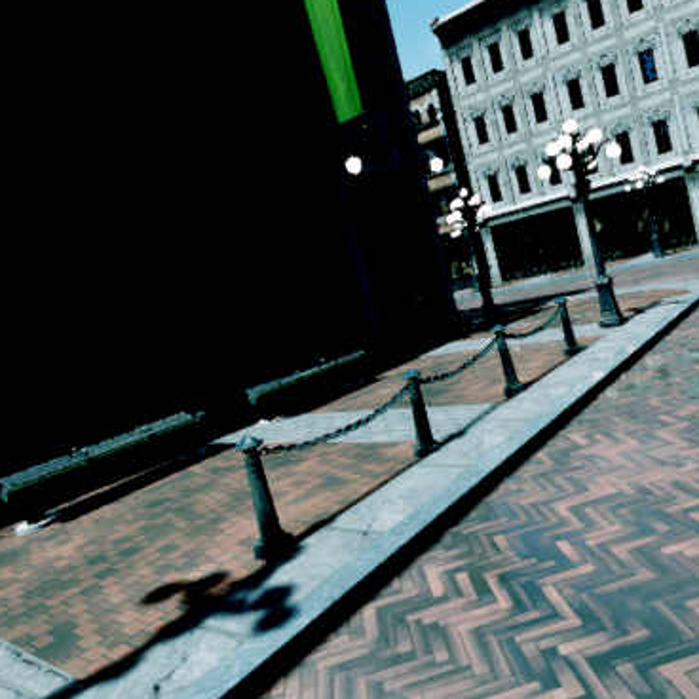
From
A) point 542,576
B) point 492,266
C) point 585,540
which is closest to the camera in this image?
point 542,576

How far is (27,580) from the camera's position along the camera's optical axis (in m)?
5.64

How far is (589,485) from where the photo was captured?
4.65 meters

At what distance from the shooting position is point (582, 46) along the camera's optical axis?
25159 mm

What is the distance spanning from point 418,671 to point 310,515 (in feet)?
7.50

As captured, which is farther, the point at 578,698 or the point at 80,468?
the point at 80,468

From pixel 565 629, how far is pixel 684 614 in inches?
22.9

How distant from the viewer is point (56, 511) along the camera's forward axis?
7.74 meters

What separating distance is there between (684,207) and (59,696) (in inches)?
1069

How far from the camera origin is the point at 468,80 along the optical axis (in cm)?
2933

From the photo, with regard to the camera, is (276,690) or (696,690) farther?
(276,690)

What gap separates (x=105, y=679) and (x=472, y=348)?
9.31 meters

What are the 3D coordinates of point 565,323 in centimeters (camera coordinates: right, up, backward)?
(329, 41, -890)

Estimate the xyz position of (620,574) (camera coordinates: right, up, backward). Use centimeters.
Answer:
(155, -126, -341)

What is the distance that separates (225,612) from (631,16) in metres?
28.2

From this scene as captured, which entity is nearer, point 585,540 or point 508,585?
point 508,585

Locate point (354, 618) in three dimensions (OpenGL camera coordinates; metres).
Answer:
(0.05, -1.59, -3.77)

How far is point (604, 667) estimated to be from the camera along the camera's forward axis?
276 cm

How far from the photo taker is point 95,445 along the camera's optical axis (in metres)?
8.06

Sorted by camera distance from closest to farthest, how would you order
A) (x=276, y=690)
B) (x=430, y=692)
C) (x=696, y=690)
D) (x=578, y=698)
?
(x=696, y=690)
(x=578, y=698)
(x=430, y=692)
(x=276, y=690)

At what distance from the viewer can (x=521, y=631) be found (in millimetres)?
3181

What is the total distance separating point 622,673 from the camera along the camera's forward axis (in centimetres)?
269

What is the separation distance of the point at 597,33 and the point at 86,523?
1080 inches
